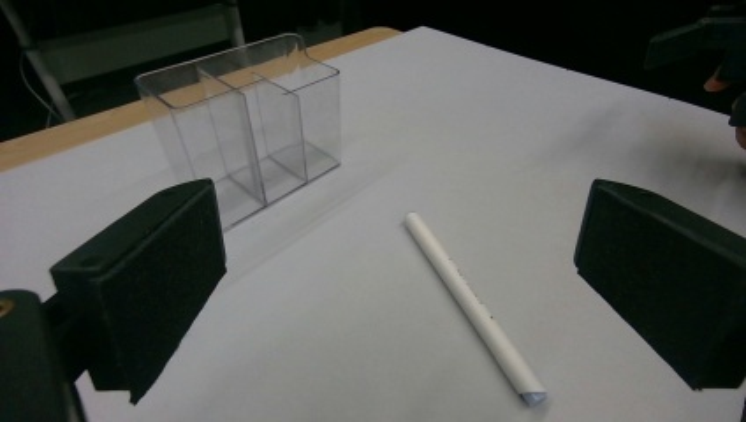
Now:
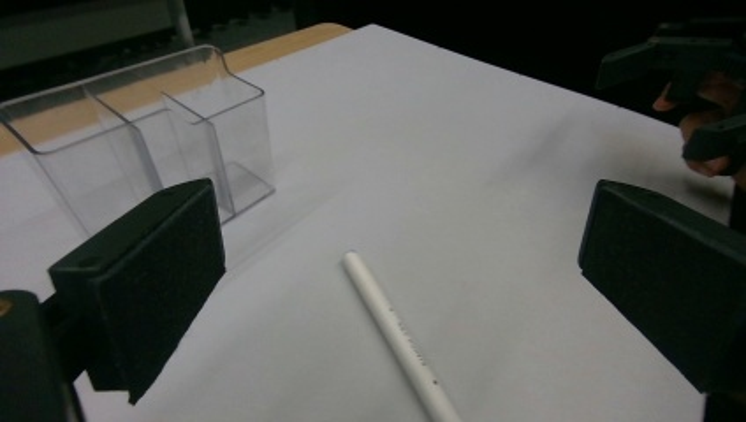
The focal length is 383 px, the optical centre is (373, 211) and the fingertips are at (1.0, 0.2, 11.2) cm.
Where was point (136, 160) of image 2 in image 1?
[238, 126]
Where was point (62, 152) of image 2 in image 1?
[190, 109]
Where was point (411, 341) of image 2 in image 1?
[469, 284]
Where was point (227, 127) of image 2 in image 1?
[309, 101]
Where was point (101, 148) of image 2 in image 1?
[214, 111]
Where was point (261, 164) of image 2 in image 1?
[330, 141]
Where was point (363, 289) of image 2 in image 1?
[424, 244]
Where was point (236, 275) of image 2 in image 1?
[307, 232]
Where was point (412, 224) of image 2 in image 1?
[465, 194]
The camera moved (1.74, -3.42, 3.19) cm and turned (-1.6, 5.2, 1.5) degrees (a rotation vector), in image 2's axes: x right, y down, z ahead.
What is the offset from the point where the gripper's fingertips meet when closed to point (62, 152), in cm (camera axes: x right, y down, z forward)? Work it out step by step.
In image 1: (190, 109)
Lens distortion: small
Without the rotation = (190, 109) rotated by (1.6, -5.2, -1.5) degrees = (141, 98)
Shift in x = 141 - 62 = 79 px
Pixels from centre = 141 - 373 = -232 px
Depth = (focal length · move right - pixels from centre · move ahead) / shift = (383 · 1.74 - (-232) · 3.19) / 79 = (666.42 - (-740.08)) / 79 = 1406.5 / 79 = 17.8 cm
Right of the camera ≈ -14.6 cm
Down from the camera ≈ -2.8 cm
Offset = (right, down, depth) - fingertips = (-14.6, -2.8, 17.8) - (1.0, 0.2, 11.2) = (-15.6, -3.0, 6.6) cm
Between the fingers? no
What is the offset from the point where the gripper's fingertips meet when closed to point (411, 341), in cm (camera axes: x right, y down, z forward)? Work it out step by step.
In image 1: (469, 284)
Lens distortion: small
Without the rotation = (469, 284) rotated by (1.6, -5.2, -1.5) degrees = (434, 270)
Shift in y = 270 - 341 = -71 px
Pixels from centre = 270 - 211 = 59 px
Depth = (focal length · move down - pixels from centre · move ahead) / shift = (383 · (-3.42) - 59 · 3.19) / (-71) = (-1309.86 - 188.21) / (-71) = -1498.07 / (-71) = 21.1 cm
Right of the camera = (x - centre x) · depth / focal length = (411 - 373) · 21.1 / 383 = 2.1 cm
Down from the camera = (y - centre y) · depth / focal length = (341 - 211) · 21.1 / 383 = 7.2 cm
Offset = (right, down, depth) - fingertips = (2.1, 7.2, 21.1) - (1.0, 0.2, 11.2) = (1.1, 7.0, 9.9) cm
Between the fingers? no
